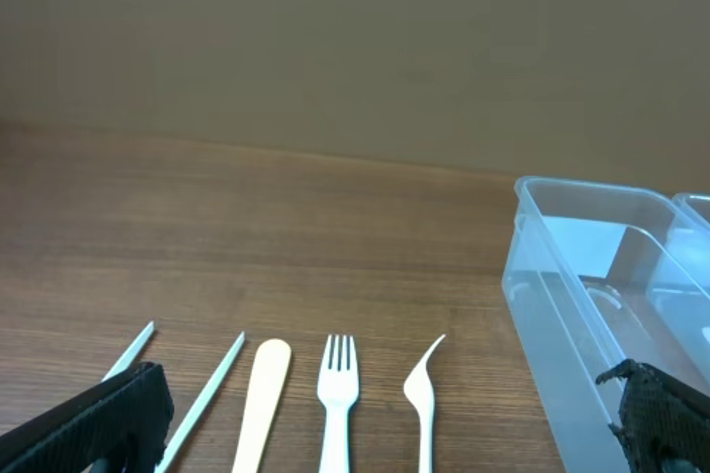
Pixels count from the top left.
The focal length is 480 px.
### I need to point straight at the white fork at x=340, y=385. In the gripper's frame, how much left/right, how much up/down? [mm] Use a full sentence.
To line the gripper up with the white fork at x=340, y=385 in its own frame, it should move 36 millimeters to the left and 156 millimeters down.

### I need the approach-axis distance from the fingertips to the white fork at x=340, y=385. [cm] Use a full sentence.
Ignoring sideways offset, the white fork at x=340, y=385 is ahead of the fingertips along the approach axis by 15.2 centimeters.

